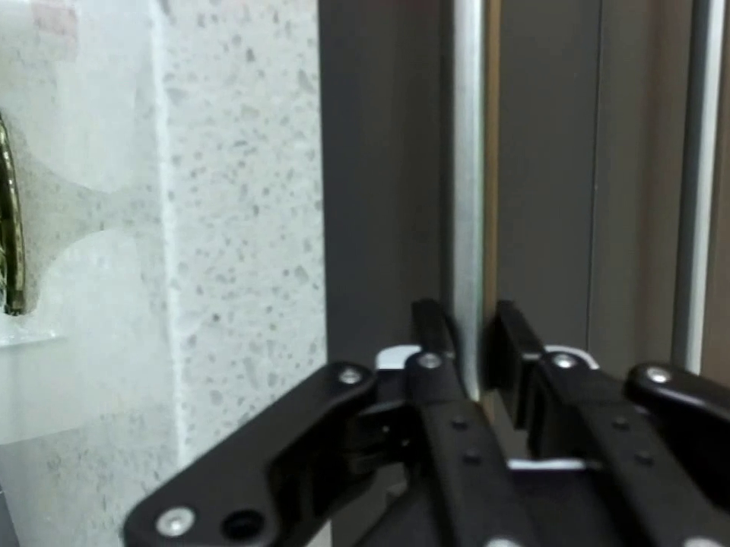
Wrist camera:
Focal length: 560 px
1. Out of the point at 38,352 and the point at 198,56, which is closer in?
The point at 198,56
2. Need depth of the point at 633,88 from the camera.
0.250 metres
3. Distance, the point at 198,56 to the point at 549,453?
0.105 metres
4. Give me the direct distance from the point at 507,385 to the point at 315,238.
0.061 metres
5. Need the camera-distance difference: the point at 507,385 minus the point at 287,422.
0.038 metres
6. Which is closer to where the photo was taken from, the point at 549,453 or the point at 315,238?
The point at 549,453
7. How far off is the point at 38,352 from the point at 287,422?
0.217 metres
